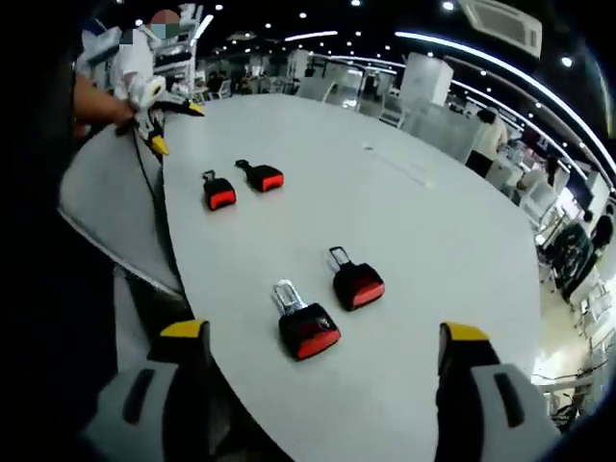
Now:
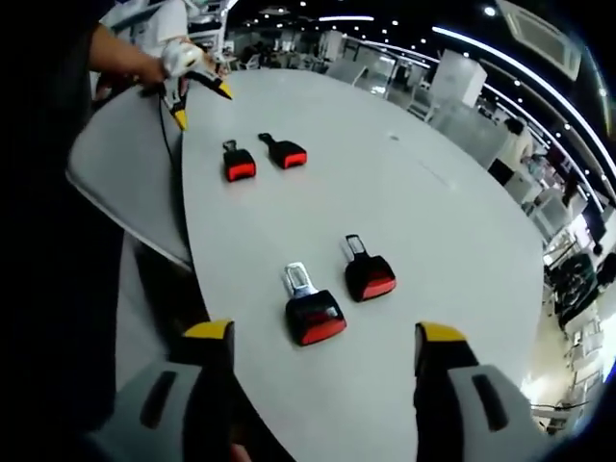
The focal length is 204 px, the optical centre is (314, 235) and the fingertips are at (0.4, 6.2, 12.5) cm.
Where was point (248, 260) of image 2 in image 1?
[238, 283]
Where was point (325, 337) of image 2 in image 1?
[321, 349]
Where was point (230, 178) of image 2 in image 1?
[212, 207]
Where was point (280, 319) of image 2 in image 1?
[275, 336]
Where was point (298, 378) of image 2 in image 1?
[301, 391]
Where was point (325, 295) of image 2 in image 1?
[316, 308]
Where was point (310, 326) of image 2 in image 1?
[305, 340]
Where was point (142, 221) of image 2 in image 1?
[134, 253]
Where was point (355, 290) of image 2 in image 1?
[345, 299]
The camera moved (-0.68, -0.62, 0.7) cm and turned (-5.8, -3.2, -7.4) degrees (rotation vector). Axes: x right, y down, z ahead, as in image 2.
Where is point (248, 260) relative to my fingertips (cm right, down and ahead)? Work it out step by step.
Same point in image 1: (238, 283)
Lens distortion: small
Without the rotation = (238, 283) rotated by (5.8, 3.2, 7.4) degrees = (248, 252)
Parallax in y = 252 - 260 = -8 px, too small to triangulate
Estimated depth ≈ 23.0 cm
Right of the camera ≈ -7.8 cm
Down from the camera ≈ 2.9 cm
Offset = (right, down, depth) - fingertips = (-7.8, 2.9, 23.0) - (0.4, 6.2, 12.5) = (-8.2, -3.3, 10.5) cm
Is that point where the fingertips would close? no
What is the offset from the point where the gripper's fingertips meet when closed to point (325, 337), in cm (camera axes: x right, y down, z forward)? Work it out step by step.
Same point in image 1: (321, 349)
Lens distortion: too large to triangulate
Estimated depth ≈ 18.2 cm
Right of the camera ≈ 1.1 cm
Down from the camera ≈ 10.0 cm
Offset = (right, down, depth) - fingertips = (1.1, 10.0, 18.2) - (0.4, 6.2, 12.5) = (0.7, 3.8, 5.7) cm
Is that point where the fingertips would close? no
